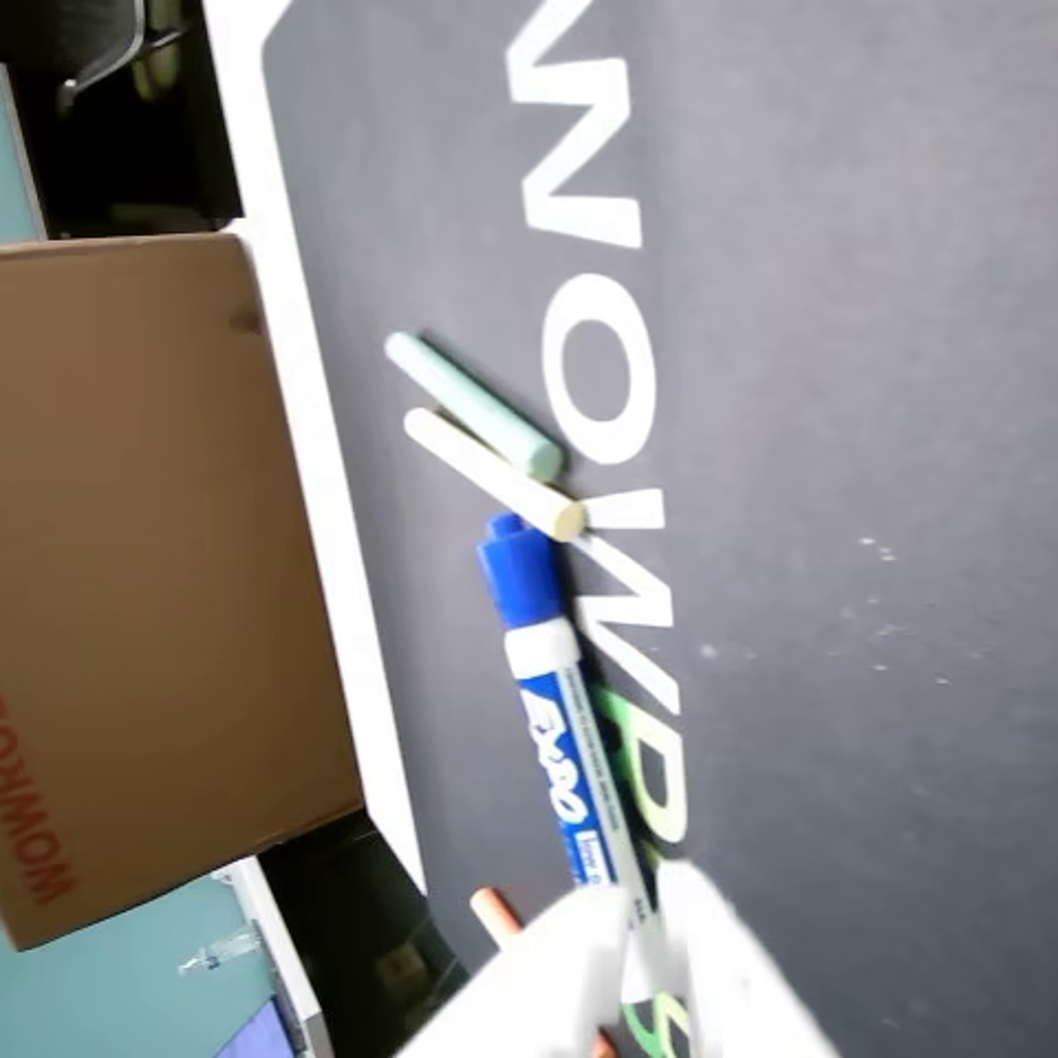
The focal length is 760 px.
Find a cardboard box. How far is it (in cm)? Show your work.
Location: (111, 571)
Endpoints: (32, 244), (165, 890)
Apparent size = sqrt((165 - 32)**2 + (890 - 244)**2) = 660 px
Actual size ~ 41.2 cm
Distance from the camera = focal length * actual size / apparent size = 760 * 41.2 / 660 = 47.4 cm
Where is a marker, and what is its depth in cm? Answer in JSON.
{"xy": [569, 741], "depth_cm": 18.4}
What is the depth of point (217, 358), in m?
0.47
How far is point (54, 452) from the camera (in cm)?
42.9
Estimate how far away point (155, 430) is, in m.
0.46
